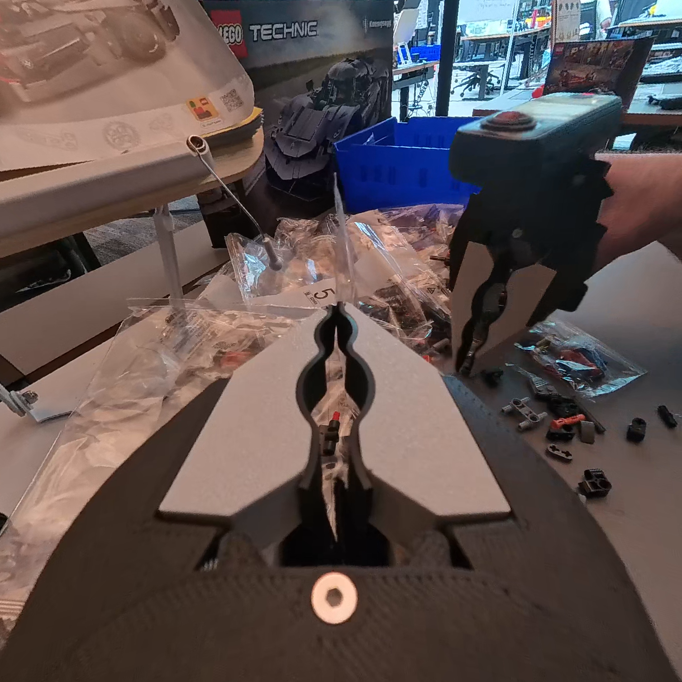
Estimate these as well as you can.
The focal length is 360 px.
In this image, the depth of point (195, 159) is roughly 9.0 in.
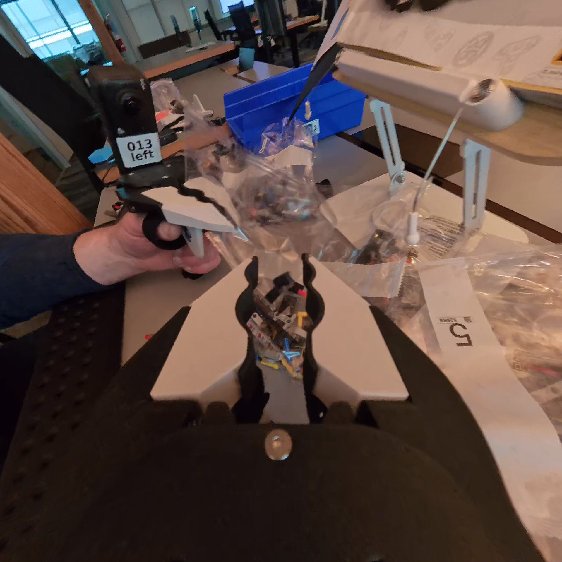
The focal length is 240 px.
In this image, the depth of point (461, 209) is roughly 12.5 in.
